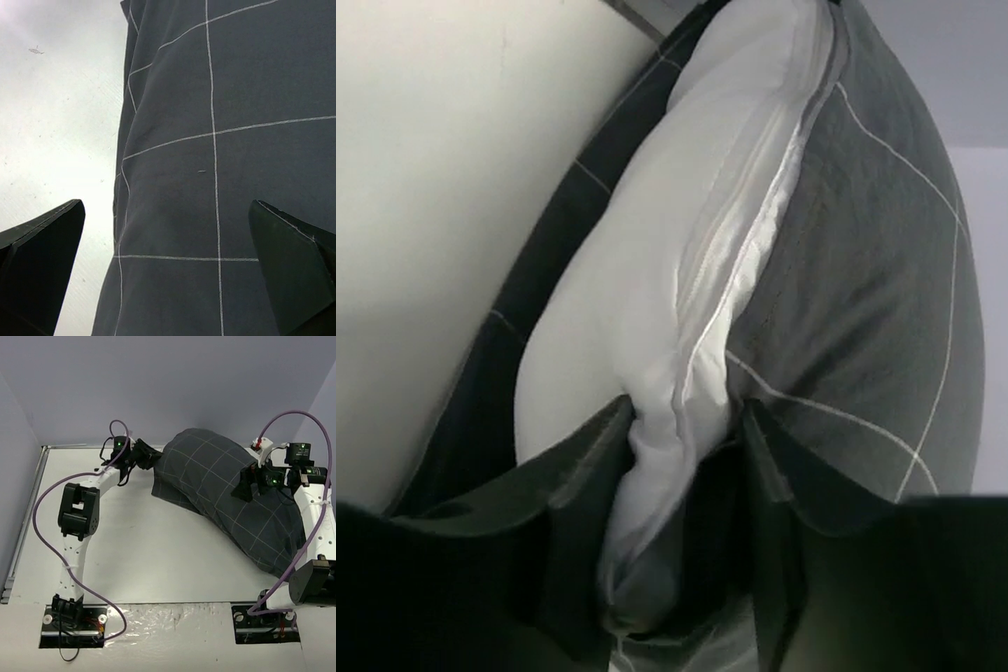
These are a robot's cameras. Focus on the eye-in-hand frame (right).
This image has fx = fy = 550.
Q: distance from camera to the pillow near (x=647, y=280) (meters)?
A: It's roughly 0.132 m from the lens.
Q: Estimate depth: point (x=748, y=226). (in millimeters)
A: Depth: 138 mm.
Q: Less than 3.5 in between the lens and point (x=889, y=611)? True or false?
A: true
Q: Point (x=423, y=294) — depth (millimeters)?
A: 197 mm from the camera.
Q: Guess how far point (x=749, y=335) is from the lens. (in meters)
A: Roughly 0.135 m.
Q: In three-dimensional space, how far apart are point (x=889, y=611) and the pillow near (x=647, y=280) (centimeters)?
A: Just about 10.1 cm.
